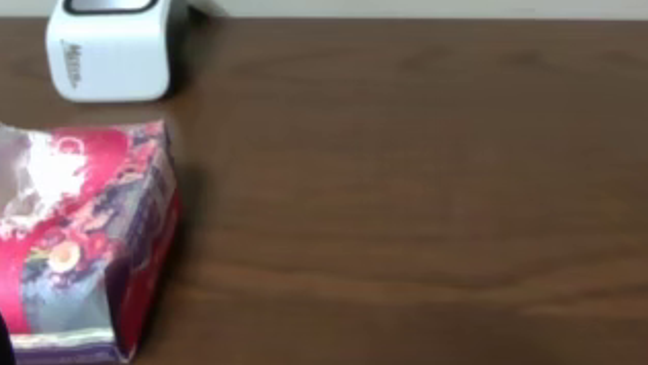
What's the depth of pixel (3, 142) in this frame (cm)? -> 33.6
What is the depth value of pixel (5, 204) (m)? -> 0.304
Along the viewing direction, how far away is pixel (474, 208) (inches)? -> 14.9
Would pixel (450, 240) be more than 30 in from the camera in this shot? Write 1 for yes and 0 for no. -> 0
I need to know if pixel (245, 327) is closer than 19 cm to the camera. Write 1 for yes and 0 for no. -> 0
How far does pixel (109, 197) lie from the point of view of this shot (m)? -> 0.309
